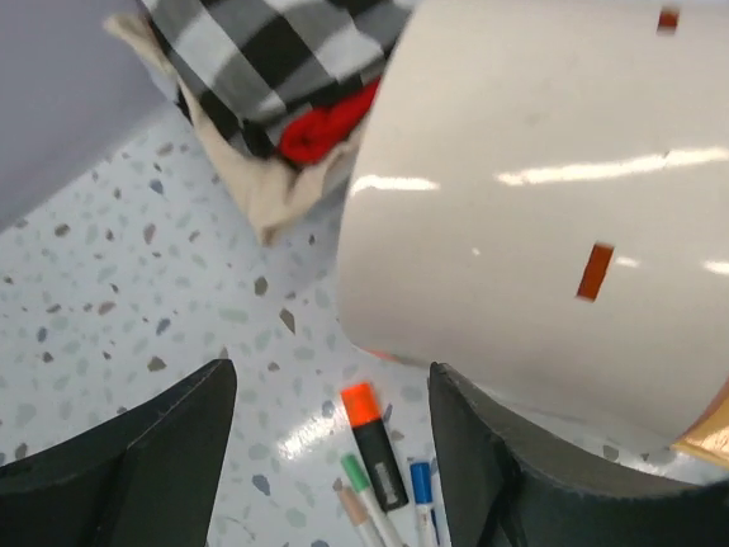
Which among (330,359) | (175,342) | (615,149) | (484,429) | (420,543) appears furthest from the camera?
(175,342)

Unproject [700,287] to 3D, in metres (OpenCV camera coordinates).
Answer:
(0.123, 0.005, 0.180)

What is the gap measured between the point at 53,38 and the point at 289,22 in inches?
9.91

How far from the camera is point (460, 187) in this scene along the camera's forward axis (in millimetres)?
203

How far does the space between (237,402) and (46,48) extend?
0.375 meters

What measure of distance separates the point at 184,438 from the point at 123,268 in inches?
18.60

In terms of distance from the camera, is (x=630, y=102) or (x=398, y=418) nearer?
(x=630, y=102)

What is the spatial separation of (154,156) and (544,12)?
45.4cm

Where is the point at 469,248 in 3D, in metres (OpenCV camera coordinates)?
(0.043, -0.010, 0.204)

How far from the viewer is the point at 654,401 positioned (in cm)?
20.3

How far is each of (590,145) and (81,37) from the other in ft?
1.583

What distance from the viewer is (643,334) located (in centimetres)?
19.1

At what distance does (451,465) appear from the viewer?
0.112 metres

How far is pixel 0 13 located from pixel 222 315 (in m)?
0.318

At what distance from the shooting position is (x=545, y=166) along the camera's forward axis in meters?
0.195

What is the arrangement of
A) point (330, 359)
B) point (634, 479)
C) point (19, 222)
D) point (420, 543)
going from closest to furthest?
point (634, 479) < point (420, 543) < point (330, 359) < point (19, 222)

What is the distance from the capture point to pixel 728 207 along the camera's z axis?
0.583 ft

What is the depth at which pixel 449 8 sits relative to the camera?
0.737 feet

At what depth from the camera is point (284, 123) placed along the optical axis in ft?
1.162

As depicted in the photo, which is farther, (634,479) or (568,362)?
(568,362)

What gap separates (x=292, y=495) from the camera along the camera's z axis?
427mm

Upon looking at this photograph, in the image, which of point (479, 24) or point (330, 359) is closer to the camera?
point (479, 24)

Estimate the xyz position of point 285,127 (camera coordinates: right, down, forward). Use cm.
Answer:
(-5.6, -10.4, 35.3)
